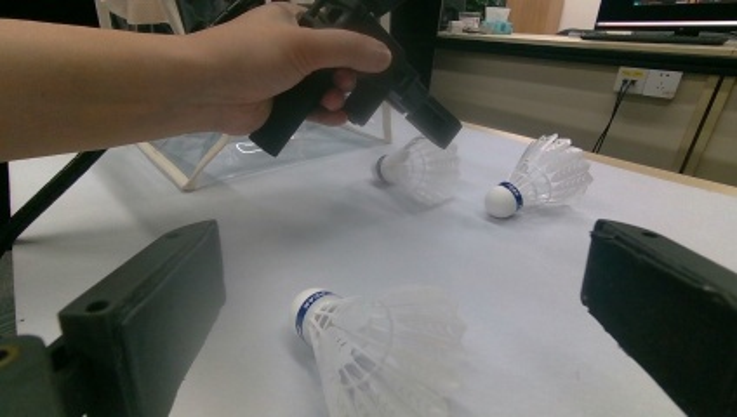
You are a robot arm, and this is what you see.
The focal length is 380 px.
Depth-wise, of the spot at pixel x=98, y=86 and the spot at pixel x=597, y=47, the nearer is the spot at pixel x=98, y=86.
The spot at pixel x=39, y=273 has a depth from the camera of 23.0cm.
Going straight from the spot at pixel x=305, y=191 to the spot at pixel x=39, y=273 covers 19.0cm.
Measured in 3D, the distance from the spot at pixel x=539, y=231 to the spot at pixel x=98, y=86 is 29.1cm.
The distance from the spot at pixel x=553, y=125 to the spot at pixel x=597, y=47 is 31.0cm.
